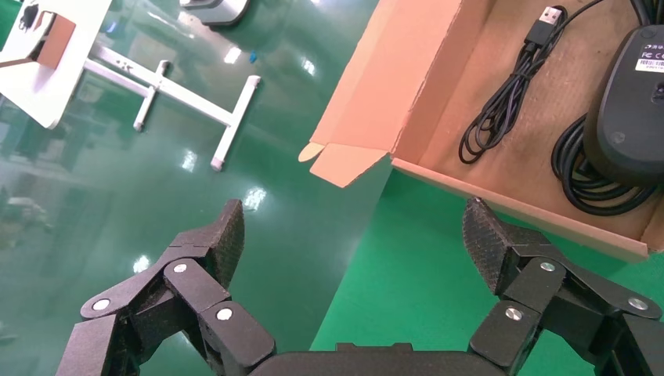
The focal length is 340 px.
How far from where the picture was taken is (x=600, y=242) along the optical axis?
0.206 meters

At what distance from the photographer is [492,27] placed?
1.042 ft

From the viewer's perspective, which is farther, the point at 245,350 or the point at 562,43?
the point at 562,43

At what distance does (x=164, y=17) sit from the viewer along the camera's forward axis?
8.129ft

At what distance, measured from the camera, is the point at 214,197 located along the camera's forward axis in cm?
165.2

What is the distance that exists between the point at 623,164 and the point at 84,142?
10.613ft

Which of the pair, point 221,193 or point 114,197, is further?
point 114,197

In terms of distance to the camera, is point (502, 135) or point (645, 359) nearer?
point (645, 359)

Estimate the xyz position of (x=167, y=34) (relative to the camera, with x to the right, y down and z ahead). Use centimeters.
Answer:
(-116.3, -111.5, 238.2)

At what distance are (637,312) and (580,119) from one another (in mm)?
214

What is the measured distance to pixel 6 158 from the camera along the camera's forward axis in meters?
2.601

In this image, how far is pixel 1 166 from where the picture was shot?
2.581 metres

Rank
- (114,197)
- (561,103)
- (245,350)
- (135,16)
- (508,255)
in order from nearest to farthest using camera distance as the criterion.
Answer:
1. (245,350)
2. (508,255)
3. (561,103)
4. (114,197)
5. (135,16)

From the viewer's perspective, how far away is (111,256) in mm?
2033

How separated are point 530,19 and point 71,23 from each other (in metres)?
1.073

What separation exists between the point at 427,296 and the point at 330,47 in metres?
1.378

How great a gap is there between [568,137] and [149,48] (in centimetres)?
289.4

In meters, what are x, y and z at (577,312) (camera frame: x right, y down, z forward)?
(0.071, 0.035, 0.098)

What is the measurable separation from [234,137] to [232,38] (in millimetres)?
639

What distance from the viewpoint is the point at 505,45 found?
1.009ft

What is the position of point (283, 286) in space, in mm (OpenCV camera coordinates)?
(-189, 357, 1292)

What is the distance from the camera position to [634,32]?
21.6 cm

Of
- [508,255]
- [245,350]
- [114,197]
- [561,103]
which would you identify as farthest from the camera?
[114,197]
